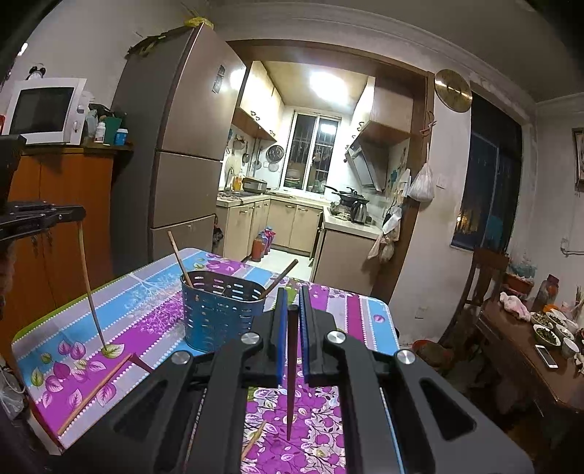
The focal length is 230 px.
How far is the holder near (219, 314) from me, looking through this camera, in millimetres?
344 mm from the camera.

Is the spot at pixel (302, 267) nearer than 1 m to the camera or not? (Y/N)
N.

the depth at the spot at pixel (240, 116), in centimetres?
I'd estimate 208.4 cm.

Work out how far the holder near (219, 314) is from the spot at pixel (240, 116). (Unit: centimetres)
Best guess: 231.4 cm.

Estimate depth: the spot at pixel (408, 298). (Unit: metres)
Its depth is about 1.502 m.

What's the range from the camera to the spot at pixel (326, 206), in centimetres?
316.6 cm, roughly.

